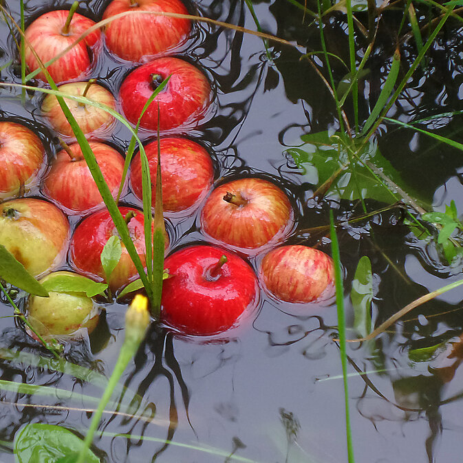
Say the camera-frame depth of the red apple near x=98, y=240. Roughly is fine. About 23 in.
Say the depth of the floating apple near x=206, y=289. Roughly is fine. About 22 in.
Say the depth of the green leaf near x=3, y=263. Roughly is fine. About 20 in.
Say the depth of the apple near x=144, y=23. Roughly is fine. About 26 in.
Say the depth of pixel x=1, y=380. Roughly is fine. About 21 in.
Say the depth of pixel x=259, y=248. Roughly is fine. About 24 in.
